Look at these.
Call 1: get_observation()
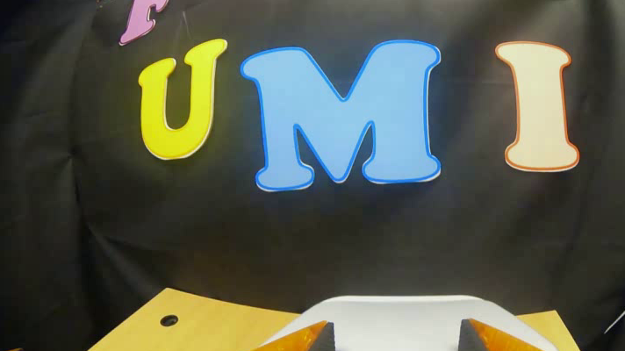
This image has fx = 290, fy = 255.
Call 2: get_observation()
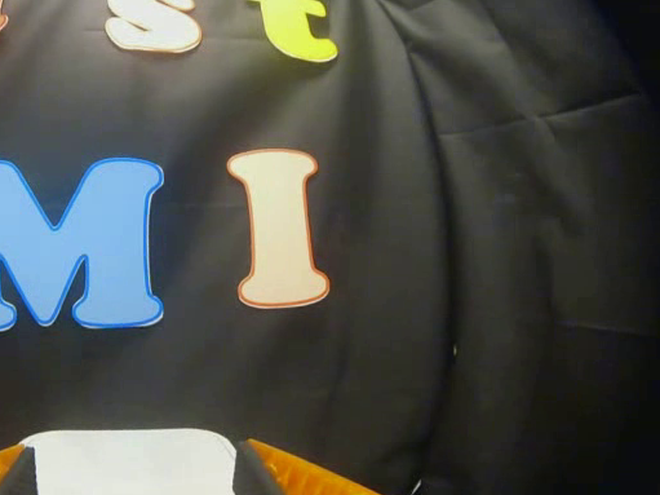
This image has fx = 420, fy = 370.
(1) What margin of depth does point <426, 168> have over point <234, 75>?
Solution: 17.0 cm
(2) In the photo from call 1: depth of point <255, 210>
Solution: 56.2 cm
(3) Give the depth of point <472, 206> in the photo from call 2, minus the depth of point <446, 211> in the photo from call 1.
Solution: 36.6 cm
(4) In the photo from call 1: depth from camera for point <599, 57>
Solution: 28.6 cm
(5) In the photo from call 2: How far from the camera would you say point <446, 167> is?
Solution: 85.7 cm
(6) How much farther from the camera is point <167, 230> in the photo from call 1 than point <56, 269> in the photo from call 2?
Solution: 17.3 cm
